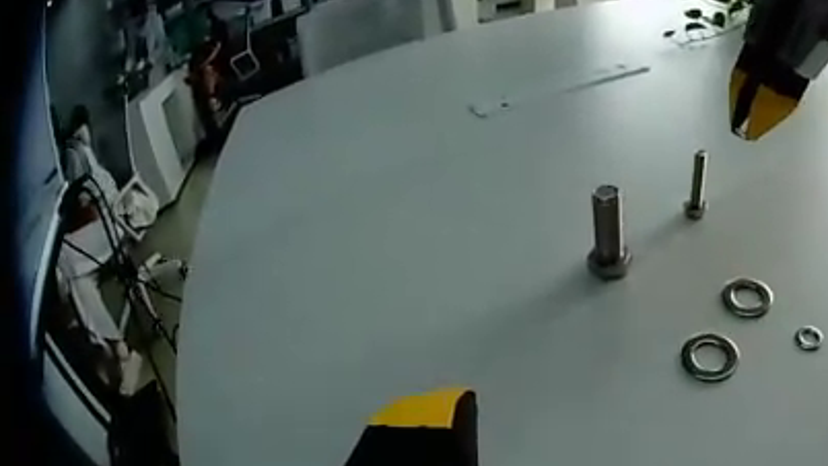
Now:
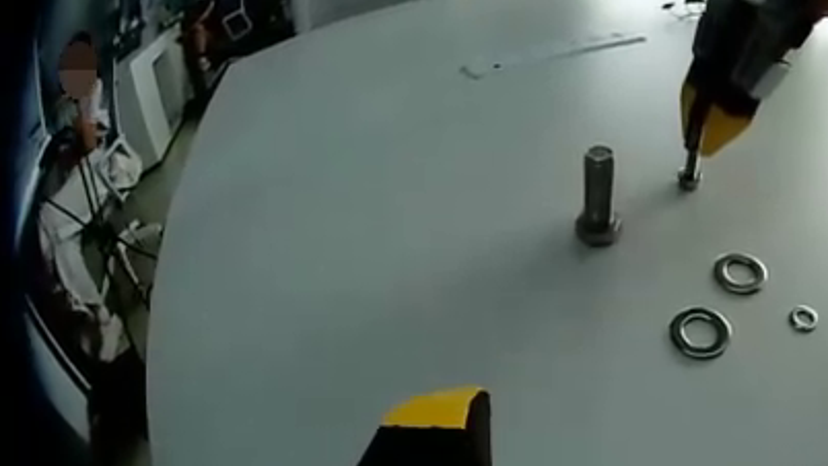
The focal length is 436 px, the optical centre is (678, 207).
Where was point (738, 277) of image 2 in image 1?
[745, 301]
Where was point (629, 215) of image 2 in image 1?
[638, 248]
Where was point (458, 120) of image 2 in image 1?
[470, 161]
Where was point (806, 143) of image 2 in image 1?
[809, 164]
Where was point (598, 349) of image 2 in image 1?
[613, 377]
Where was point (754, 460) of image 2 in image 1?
out of view
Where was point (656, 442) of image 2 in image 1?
[670, 461]
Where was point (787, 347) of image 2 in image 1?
[793, 367]
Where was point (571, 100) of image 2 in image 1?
[578, 135]
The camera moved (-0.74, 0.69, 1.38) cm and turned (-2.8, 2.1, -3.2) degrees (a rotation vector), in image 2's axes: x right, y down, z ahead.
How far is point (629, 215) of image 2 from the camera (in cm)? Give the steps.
In image 1: (638, 248)
Lens distortion: small
Corrected for the turn = (638, 248) rotated by (2.8, -2.1, 3.2) degrees = (620, 224)
Shift in x = 620 - 629 = -9 px, too small to triangulate
Estimated depth: about 32.7 cm
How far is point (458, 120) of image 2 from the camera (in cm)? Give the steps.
In image 1: (470, 161)
Lens distortion: too large to triangulate
Estimated depth: about 41.2 cm
